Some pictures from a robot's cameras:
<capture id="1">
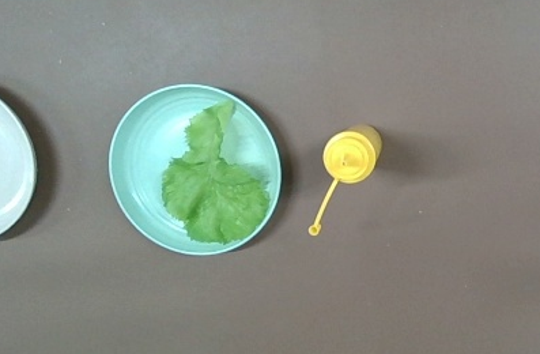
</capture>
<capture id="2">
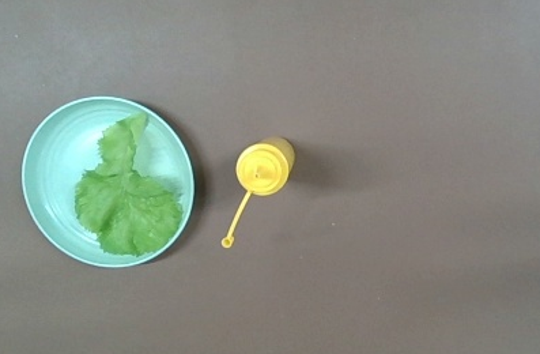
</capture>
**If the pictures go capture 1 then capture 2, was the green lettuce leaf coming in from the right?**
Yes.

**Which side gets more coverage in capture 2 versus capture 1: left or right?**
Right.

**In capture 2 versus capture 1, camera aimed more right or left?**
Right.

